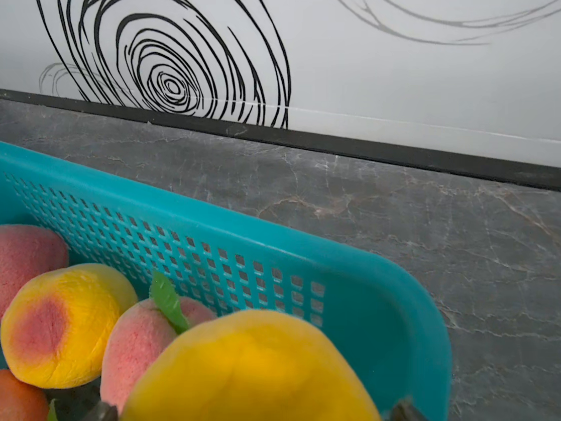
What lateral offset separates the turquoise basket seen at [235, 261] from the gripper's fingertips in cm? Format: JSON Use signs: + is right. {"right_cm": -1.1}
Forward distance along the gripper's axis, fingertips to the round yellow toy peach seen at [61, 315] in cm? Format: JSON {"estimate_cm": 8.1}
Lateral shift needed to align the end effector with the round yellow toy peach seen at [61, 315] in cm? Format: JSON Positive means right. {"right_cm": -11.3}
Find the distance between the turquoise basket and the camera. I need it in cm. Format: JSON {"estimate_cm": 18.2}
